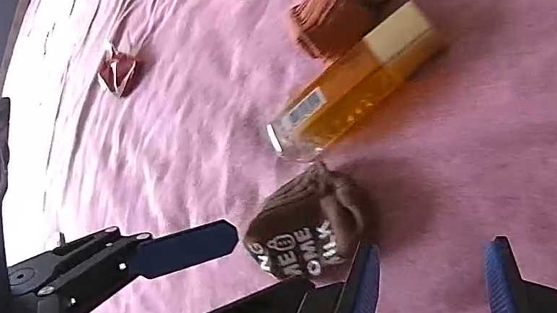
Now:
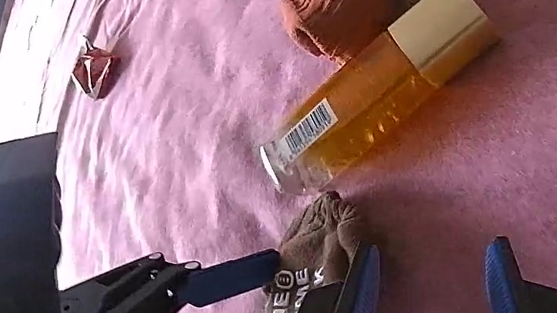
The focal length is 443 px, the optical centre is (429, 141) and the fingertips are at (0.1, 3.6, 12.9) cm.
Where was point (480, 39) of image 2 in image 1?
[431, 45]
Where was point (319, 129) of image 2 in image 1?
[312, 109]
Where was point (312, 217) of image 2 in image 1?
[307, 183]
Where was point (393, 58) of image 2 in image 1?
[368, 59]
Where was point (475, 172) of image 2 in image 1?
[424, 141]
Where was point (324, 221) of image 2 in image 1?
[319, 187]
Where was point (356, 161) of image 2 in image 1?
[340, 136]
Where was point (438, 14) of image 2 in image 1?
[401, 27]
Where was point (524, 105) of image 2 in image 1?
[460, 92]
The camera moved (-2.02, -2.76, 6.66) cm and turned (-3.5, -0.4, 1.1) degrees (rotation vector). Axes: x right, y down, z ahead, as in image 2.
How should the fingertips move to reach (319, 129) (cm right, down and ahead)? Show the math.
Same point in image 1: (312, 109)
Lens distortion: small
Without the rotation = (312, 109) rotated by (3.5, 0.4, -1.1) degrees = (314, 84)
Shift in y = 84 - 129 = -45 px
Pixels from centre = 84 - 141 = -57 px
Depth = (focal length × move down - pixels from centre × move ahead) / shift = (443 × (-2.76) - (-57) × 6.66) / (-45) = (-1222.68 - (-379.62)) / (-45) = -843.06 / (-45) = 18.7 cm
Right of the camera = (x - centre x) × depth / focal length = (319 - 429) × 18.7 / 443 = -4.6 cm
Down from the camera = (y - centre y) × depth / focal length = (129 - 141) × 18.7 / 443 = -0.5 cm
From the fingertips = (right, down, depth) - fingertips = (-4.6, -0.5, 18.7) - (0.1, 3.6, 12.9) = (-4.7, -4.1, 5.8) cm
Between the fingers? no
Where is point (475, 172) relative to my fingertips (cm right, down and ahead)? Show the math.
Same point in image 1: (424, 141)
Lens distortion: small
Without the rotation = (424, 141) rotated by (3.5, 0.4, -1.1) degrees = (427, 114)
Shift in y = 114 - 172 = -58 px
Pixels from centre = 114 - 141 = -27 px
Depth = (focal length × move down - pixels from centre × move ahead) / shift = (443 × (-2.76) - (-27) × 6.66) / (-58) = (-1222.68 - (-179.82)) / (-58) = -1042.86 / (-58) = 18.0 cm
Right of the camera = (x - centre x) × depth / focal length = (475 - 429) × 18.0 / 443 = 1.9 cm
Down from the camera = (y - centre y) × depth / focal length = (172 - 141) × 18.0 / 443 = 1.3 cm
From the fingertips = (right, down, depth) - fingertips = (1.9, 1.3, 18.0) - (0.1, 3.6, 12.9) = (1.8, -2.3, 5.1) cm
Between the fingers? no
